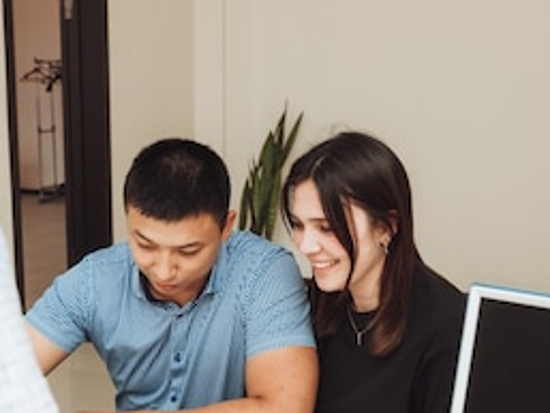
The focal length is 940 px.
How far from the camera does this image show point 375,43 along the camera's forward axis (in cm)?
516

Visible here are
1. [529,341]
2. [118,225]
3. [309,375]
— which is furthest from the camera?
[118,225]

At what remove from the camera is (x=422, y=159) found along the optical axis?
512 centimetres

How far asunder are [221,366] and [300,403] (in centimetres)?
29

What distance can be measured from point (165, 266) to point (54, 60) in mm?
7769

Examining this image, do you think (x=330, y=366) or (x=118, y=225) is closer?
(x=330, y=366)

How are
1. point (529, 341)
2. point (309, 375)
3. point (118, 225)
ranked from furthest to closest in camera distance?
1. point (118, 225)
2. point (309, 375)
3. point (529, 341)

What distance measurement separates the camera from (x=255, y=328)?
189 cm

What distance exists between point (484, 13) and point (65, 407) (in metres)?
2.81

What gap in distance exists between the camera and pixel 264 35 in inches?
214

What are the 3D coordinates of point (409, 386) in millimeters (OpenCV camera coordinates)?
(267, 360, 1902)

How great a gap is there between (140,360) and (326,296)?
0.43 m

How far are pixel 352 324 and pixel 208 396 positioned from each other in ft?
1.14

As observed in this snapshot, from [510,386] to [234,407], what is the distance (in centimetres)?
81

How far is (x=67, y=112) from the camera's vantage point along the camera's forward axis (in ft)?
15.5

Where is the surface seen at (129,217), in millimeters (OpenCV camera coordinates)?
(-306, 22, 1964)

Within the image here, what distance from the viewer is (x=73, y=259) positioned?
4.78 metres

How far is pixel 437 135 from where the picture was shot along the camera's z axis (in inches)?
200

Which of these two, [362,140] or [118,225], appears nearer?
[362,140]

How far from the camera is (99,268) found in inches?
81.3

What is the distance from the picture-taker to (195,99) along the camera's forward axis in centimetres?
559

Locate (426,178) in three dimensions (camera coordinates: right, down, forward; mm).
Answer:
(790, -140, 5120)

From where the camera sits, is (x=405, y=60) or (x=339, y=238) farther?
(x=405, y=60)
